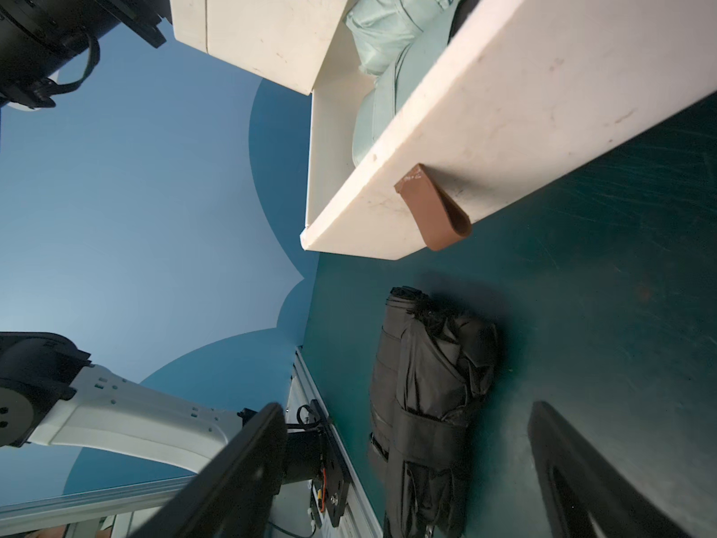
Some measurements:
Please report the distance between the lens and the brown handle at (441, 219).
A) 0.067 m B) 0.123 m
B

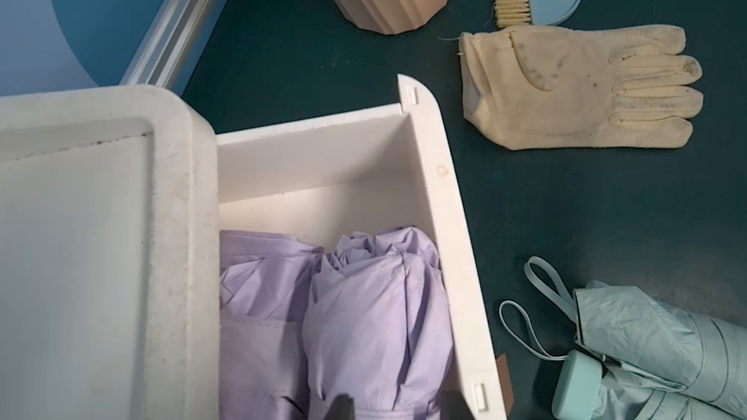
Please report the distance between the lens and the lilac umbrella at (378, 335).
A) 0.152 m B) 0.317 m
A

